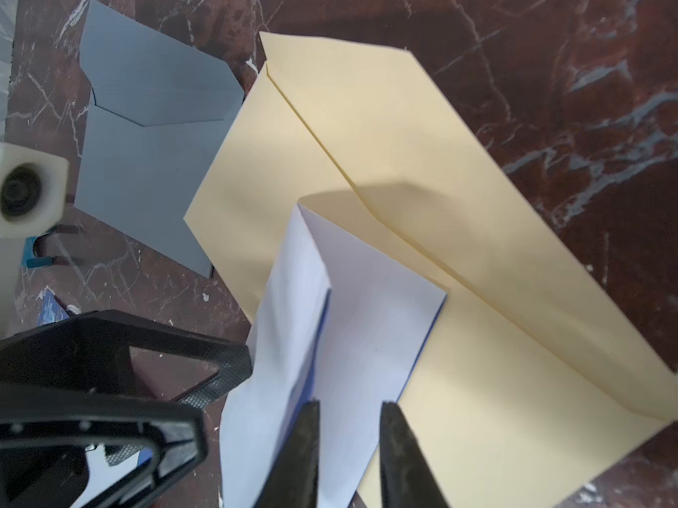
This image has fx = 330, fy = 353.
Which side, left or right, should the arm veer to deliberately nudge the grey envelope at (167,93)? -> left
Which way should the grey envelope at (167,93) be pushed to move it toward the nearest side edge of the photo, left or right? -> left
